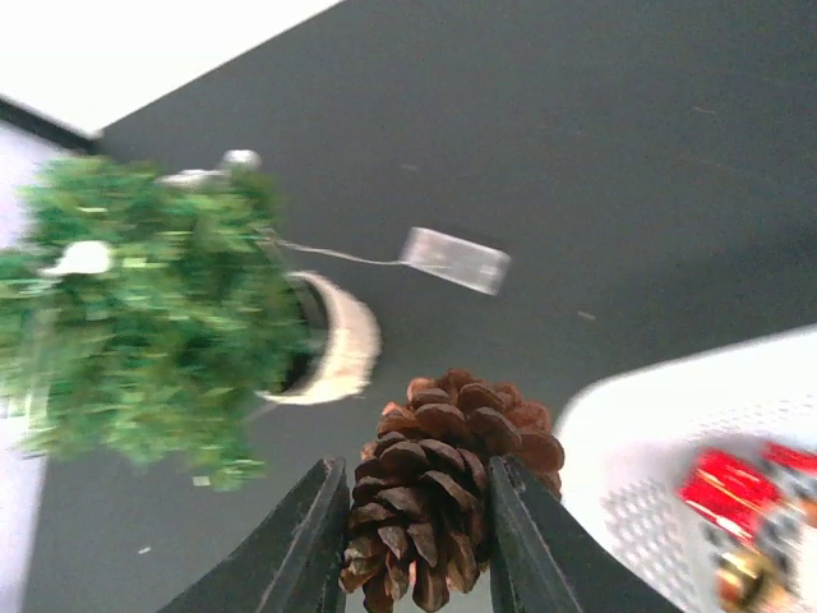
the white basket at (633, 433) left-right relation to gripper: right
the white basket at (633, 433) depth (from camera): 25 cm
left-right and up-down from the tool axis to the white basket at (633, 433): right by 11 cm, down by 10 cm
